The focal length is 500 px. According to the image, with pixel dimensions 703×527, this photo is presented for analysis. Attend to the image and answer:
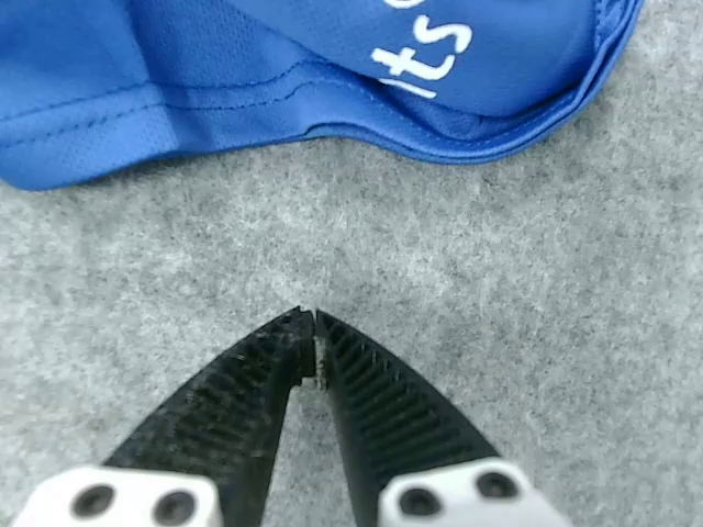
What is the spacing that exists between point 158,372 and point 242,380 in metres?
0.04

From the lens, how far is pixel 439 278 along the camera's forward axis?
14.0 cm

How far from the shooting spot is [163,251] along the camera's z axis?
0.13 m

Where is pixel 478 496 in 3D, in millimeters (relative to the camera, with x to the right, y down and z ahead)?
(19, 34, 71)

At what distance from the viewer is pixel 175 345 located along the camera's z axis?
131 millimetres

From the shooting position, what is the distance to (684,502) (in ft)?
0.48

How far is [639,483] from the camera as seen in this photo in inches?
5.68

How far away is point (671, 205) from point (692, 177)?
0.01 meters

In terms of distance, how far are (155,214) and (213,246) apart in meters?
0.02

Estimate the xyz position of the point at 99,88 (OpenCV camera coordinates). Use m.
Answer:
(-0.062, -0.042, 0.125)

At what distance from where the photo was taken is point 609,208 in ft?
0.49

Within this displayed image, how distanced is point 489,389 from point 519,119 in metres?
0.08

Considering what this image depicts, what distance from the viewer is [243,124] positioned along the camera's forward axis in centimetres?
13.3

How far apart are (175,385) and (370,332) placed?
5.3 centimetres

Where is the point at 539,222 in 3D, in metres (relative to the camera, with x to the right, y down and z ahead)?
(0.056, -0.010, 0.145)

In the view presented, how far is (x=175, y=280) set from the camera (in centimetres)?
13.1

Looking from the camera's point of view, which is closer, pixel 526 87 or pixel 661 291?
pixel 526 87

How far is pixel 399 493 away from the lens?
72 mm

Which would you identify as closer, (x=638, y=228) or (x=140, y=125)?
(x=140, y=125)

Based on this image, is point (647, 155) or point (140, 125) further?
point (647, 155)

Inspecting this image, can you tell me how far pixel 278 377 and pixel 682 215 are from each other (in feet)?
0.43
